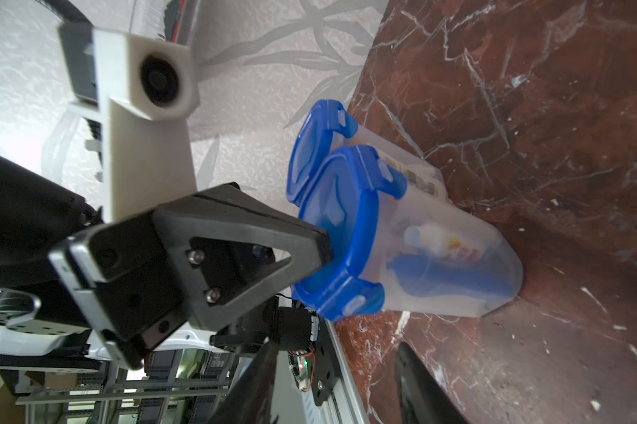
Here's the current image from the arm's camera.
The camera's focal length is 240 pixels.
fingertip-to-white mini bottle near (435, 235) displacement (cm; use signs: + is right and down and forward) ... 5.3, -2.2, 4.7
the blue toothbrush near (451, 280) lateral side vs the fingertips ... right
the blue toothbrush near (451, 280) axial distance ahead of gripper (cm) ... 4.4
